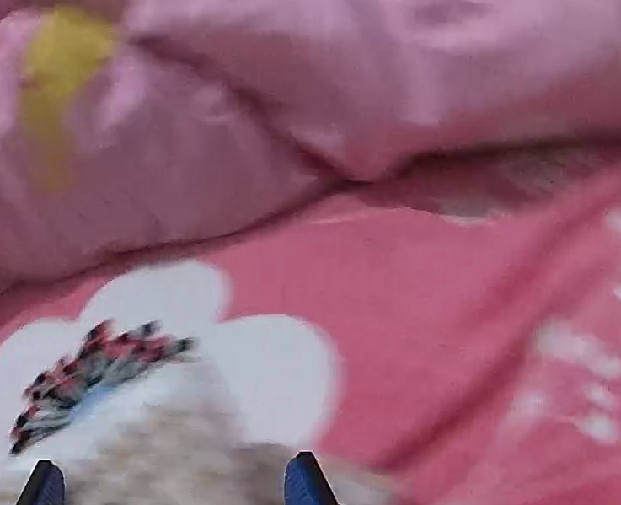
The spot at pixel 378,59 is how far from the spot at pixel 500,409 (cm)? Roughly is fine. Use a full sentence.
Going straight from the spot at pixel 500,409 to the spot at pixel 378,59 covers 17 centimeters.
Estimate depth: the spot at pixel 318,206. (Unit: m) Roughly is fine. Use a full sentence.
Along the camera's viewing axis, the spot at pixel 318,206 is 0.31 meters out.
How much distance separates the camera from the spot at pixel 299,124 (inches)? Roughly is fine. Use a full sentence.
Along the camera's viewing axis, the spot at pixel 299,124 is 12 inches out.
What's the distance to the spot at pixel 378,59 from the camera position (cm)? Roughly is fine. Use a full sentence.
In this image, the depth of the spot at pixel 378,59 is roughly 24 centimeters.
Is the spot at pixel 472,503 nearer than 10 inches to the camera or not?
Yes.
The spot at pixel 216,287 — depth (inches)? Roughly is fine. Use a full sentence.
In this image, the depth of the spot at pixel 216,287 is roughly 11 inches.
